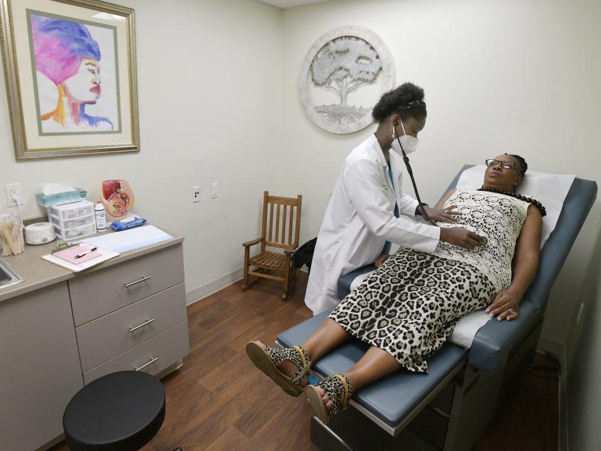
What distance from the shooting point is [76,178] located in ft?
6.20

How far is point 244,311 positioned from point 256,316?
0.38 feet

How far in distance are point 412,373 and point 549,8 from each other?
2.01 metres

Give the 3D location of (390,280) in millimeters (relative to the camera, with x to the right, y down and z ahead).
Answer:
(362, 223, 1471)

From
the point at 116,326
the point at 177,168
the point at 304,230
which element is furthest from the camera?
the point at 304,230

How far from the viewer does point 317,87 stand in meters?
2.77

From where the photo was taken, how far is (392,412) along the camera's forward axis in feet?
3.41

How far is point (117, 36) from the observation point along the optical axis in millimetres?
1898

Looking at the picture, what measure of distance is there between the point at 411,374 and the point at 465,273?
0.48m

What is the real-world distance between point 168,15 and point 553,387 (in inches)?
118

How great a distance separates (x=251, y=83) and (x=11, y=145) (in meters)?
1.62

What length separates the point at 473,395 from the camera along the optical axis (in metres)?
1.36

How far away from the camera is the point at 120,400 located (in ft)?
4.09

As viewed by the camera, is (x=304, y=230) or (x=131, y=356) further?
(x=304, y=230)

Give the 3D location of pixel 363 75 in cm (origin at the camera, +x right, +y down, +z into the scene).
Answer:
(44, -103, 253)

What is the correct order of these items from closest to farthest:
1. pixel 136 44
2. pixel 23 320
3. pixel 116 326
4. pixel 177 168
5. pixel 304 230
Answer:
pixel 23 320 < pixel 116 326 < pixel 136 44 < pixel 177 168 < pixel 304 230

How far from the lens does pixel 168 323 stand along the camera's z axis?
1.85 metres

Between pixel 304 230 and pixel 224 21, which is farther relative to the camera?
pixel 304 230

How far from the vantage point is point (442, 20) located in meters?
2.22

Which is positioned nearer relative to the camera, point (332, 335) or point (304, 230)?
point (332, 335)

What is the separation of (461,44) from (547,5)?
0.43 metres

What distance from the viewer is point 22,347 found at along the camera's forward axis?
130 cm

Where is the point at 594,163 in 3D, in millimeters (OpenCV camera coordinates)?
(1565, -332, 1950)
